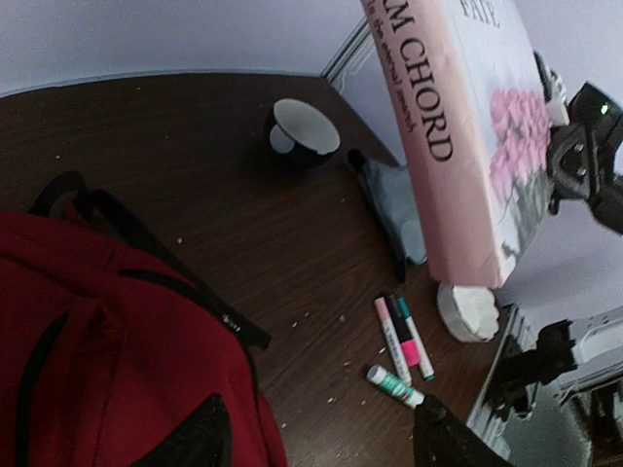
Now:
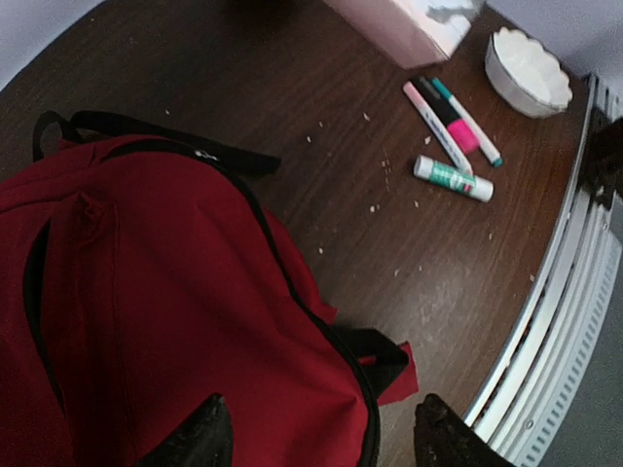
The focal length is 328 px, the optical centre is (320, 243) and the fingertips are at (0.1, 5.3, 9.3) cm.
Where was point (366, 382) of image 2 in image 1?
out of view
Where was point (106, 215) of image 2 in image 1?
[118, 335]
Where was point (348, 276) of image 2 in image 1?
[301, 451]
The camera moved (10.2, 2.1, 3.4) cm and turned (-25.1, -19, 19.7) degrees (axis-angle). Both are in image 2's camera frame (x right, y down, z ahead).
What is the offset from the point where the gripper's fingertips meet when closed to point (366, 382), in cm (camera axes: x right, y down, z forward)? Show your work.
Match in image 1: out of view, so can't triangulate
Depth ~ 16.8 cm
Right of the camera ~ 2.5 cm
Down from the camera ~ 7.6 cm
Offset = (right, down, depth) - fingertips = (2.5, 7.6, 16.8) - (0.1, 5.3, 9.3) = (2.4, 2.3, 7.5) cm
Is that point where the fingertips would close? no
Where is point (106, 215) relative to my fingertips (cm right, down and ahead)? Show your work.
Match in image 1: (118, 335)
Lens distortion: too large to triangulate
Depth ~ 20.9 cm
Right of the camera ~ -15.9 cm
Down from the camera ~ -2.1 cm
Offset = (right, down, depth) - fingertips = (-15.9, -2.1, 20.9) - (0.1, 5.3, 9.3) = (-16.0, -7.4, 11.6) cm
Is that point where the fingertips would close? no
